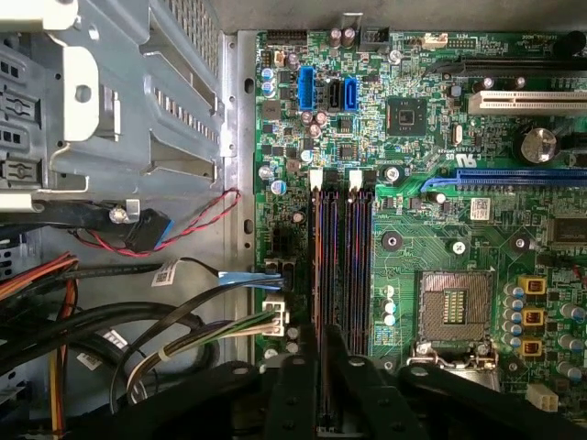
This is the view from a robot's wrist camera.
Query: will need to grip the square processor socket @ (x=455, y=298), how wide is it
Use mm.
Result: 42
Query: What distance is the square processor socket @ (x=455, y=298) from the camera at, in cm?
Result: 21.4
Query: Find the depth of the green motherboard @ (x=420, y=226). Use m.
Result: 0.212
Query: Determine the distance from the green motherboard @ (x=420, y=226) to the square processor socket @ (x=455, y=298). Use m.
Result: 0.048
